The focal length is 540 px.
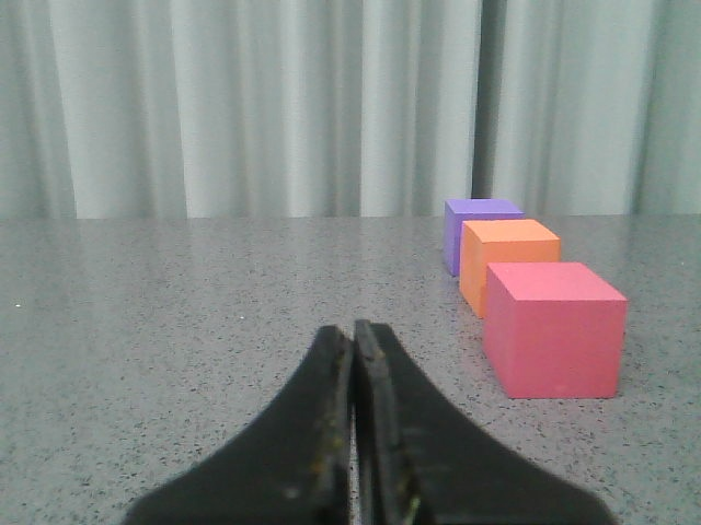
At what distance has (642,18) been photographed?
0.626 metres

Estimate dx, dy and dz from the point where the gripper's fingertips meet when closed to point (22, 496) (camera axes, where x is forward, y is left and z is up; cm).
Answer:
(11.9, 14.2, -7.8)

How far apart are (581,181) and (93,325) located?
0.590 meters

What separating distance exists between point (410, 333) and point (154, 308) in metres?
0.200

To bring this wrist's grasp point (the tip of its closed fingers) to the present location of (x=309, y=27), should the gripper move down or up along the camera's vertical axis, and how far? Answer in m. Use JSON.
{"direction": "up", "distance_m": 0.282}

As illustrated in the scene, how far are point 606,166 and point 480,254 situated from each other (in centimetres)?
38.1

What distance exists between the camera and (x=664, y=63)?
0.677 m

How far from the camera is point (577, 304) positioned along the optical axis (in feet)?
0.954

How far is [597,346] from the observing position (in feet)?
0.978

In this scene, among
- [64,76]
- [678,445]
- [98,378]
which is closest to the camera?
[678,445]

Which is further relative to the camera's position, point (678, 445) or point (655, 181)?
point (655, 181)

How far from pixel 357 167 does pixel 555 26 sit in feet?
0.954

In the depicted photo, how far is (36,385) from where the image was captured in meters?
0.321

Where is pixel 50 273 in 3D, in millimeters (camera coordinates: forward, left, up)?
(502, 277, -31)

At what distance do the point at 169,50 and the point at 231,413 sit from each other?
1.661 ft

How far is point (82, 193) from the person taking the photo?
2.227 ft

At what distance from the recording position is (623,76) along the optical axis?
2.133 ft

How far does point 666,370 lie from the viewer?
13.26 inches

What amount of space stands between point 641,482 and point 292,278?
1.030 ft

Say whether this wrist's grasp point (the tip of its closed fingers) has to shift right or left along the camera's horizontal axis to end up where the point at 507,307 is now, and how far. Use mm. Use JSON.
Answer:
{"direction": "right", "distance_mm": 89}

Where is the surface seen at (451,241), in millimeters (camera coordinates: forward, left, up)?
(493, -92, -1)

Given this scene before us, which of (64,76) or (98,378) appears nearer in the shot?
(98,378)

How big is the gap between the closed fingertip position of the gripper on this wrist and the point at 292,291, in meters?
0.345

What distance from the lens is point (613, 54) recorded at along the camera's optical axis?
0.647m

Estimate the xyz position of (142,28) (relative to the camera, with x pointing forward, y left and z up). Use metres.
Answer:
(0.653, 0.250, 0.254)

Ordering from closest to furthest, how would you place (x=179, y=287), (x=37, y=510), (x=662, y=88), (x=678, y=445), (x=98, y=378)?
(x=37, y=510)
(x=678, y=445)
(x=98, y=378)
(x=179, y=287)
(x=662, y=88)

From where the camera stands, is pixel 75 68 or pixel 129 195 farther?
pixel 129 195
